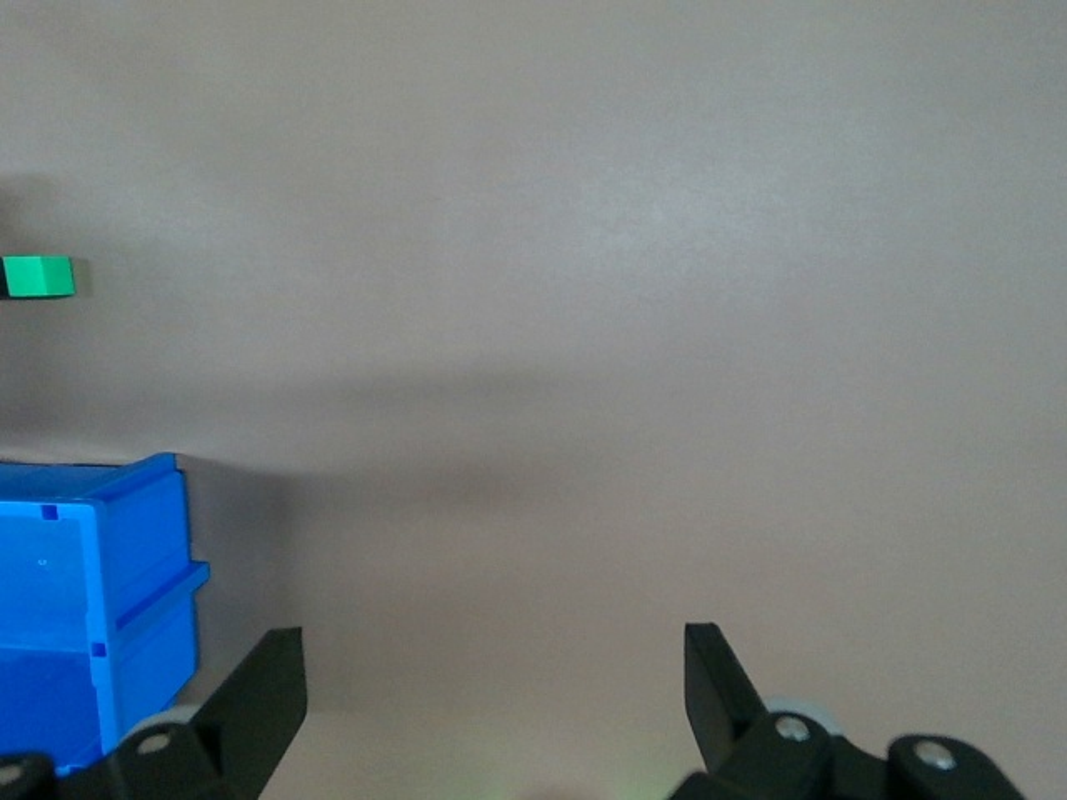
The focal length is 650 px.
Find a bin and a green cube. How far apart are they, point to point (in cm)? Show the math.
Bin: at (102, 567), depth ≈ 50.5 cm
Green cube: at (35, 277), depth ≈ 57.0 cm
Gap across the image ≈ 26.4 cm
Depth gap = 57.0 - 50.5 = 6.5 cm
Total distance = √(gap across the image² + depth gap²) = √(26.4² + 6.5²) = 27.2 cm
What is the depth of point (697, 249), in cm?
57.3
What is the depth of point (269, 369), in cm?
61.8
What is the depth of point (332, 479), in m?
0.635
